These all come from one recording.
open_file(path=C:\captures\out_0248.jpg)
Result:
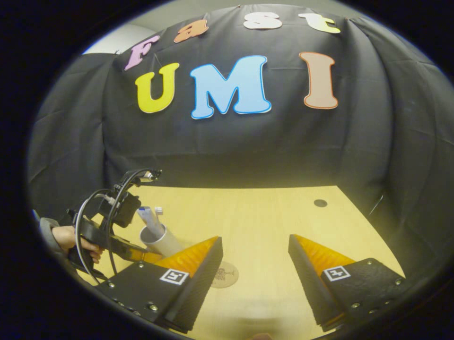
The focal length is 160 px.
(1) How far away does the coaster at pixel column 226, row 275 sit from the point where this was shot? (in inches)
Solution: 10.7 inches.
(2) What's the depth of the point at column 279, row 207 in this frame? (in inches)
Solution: 19.7 inches.
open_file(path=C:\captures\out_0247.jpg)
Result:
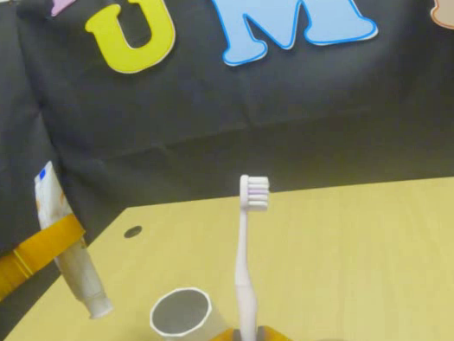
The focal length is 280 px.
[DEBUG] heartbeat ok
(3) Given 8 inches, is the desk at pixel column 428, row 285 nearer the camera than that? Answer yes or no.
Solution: No.
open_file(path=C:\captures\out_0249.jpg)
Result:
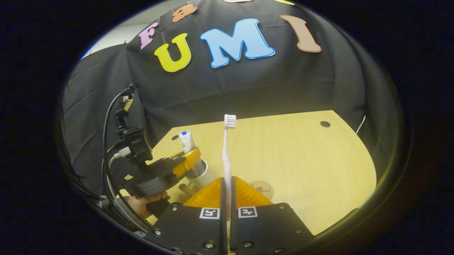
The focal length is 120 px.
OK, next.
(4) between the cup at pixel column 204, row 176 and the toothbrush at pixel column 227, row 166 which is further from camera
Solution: The cup.
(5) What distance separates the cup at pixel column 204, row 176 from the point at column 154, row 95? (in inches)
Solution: 35.9 inches.
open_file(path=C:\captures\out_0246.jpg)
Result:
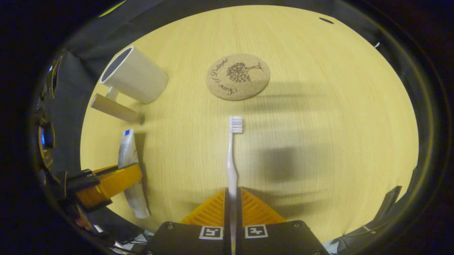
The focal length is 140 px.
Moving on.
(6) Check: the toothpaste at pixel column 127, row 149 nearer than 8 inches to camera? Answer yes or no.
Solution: Yes.
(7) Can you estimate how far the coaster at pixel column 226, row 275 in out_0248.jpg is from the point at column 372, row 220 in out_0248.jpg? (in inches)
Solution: 30.8 inches.
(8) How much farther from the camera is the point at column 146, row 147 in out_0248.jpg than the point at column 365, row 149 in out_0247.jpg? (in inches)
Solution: 8.7 inches.
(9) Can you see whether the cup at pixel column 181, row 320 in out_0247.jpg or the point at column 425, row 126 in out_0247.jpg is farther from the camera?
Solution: The point at column 425, row 126 in out_0247.jpg.
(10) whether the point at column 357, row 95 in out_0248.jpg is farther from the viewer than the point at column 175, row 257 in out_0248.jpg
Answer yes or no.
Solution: Yes.
